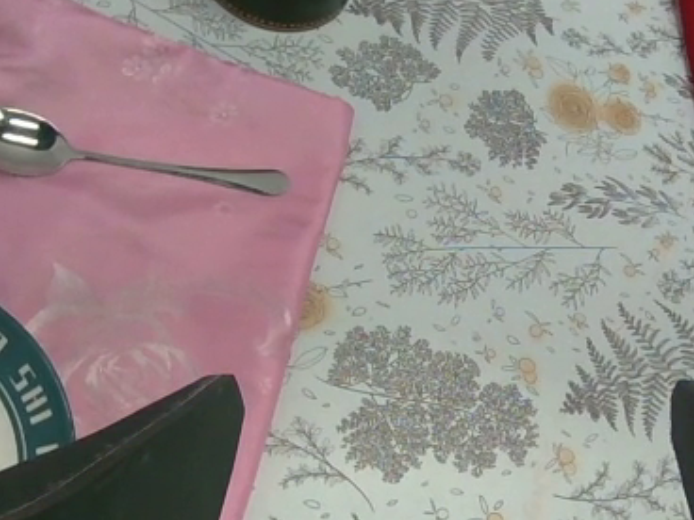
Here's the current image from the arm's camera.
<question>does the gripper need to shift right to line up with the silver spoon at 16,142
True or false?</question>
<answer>False.</answer>
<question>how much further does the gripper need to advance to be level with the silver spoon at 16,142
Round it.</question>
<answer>Approximately 22 centimeters.</answer>
